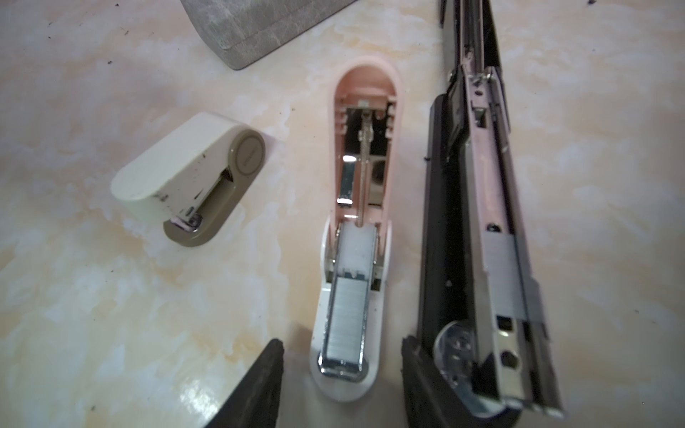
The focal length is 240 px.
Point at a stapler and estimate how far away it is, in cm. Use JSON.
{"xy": [182, 186], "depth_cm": 10.2}
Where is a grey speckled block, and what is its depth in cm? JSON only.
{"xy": [243, 29], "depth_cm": 16.3}
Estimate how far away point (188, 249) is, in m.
0.12
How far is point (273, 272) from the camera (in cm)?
11.6
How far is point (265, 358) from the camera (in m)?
0.08
